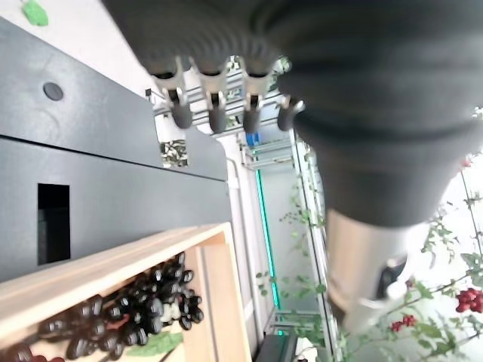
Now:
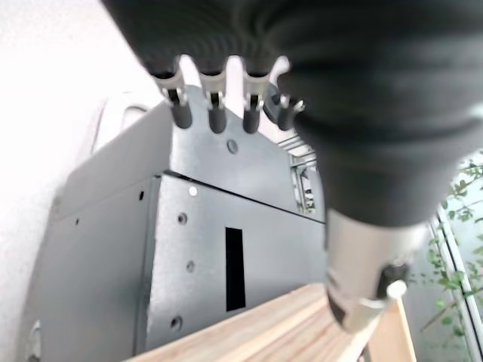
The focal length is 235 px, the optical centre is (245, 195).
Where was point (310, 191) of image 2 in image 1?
[182, 141]
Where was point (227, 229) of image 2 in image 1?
[42, 185]
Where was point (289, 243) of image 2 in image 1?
[145, 197]
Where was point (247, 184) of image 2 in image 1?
[80, 135]
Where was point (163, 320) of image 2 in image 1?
out of view
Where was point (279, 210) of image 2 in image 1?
[133, 163]
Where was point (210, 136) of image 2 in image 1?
[11, 77]
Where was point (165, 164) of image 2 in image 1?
out of view
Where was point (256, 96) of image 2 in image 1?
on the gripper
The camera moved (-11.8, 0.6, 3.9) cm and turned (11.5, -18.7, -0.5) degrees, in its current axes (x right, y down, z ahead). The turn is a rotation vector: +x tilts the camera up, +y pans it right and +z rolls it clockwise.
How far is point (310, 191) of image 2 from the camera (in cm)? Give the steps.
In image 1: (182, 141)
Lens distortion: small
With the camera's turn undone = (182, 141) rotated by (-11.5, 18.7, 0.5) degrees = (261, 190)
Shift in x = 261 - 310 = -49 px
Pixels from centre = 261 - 245 = 16 px
Depth = (focal length * move right - pixels from centre * move ahead) / shift = (235 * (-11.8) - 16 * 3.9) / (-49) = (-2773 - 62.4) / (-49) = -2835.4 / (-49) = 57.9 cm
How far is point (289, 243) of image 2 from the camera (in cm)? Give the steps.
In image 1: (145, 197)
Lens distortion: small
With the camera's turn undone = (145, 197) rotated by (-11.5, 18.7, 0.5) degrees = (226, 243)
Shift in x = 226 - 289 = -63 px
Pixels from centre = 226 - 245 = -19 px
Depth = (focal length * move right - pixels from centre * move ahead) / shift = (235 * (-11.8) - (-19) * 3.9) / (-63) = (-2773 - (-74.1)) / (-63) = -2698.9 / (-63) = 42.8 cm
